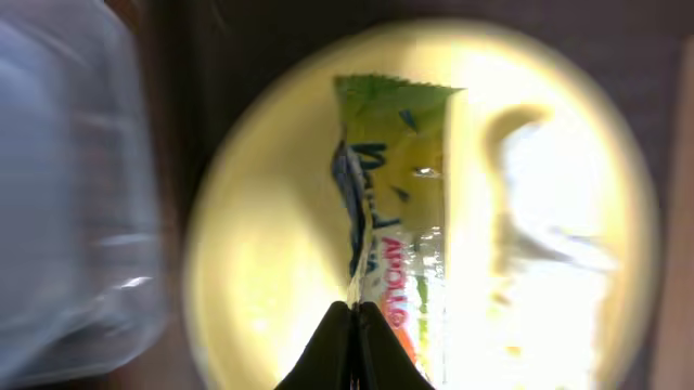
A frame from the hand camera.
Quick check: is the snack wrapper at (396, 217) within 0.8cm of the gripper's aim line? True or false?
false
Along the horizontal axis of the image, is the snack wrapper at (396, 217) left or right of the yellow plate at (260, 271)?
right
Can you tell me whether moving the gripper 10cm forward would bring its fingertips beyond the snack wrapper at (396, 217)? True or false?
true
